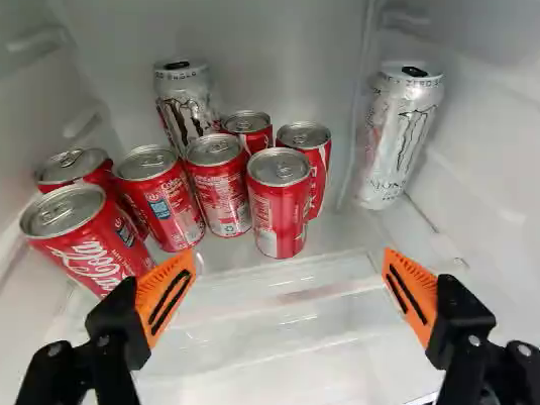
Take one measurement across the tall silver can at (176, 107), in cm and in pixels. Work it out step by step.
True size ≈ 5.9 cm
Endpoints: (158, 112), (210, 100)
Apparent size = √((210 - 158)² + (112 - 100)²) = 53 px
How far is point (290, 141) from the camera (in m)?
0.237
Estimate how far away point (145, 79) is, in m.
0.319
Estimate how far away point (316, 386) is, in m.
0.473
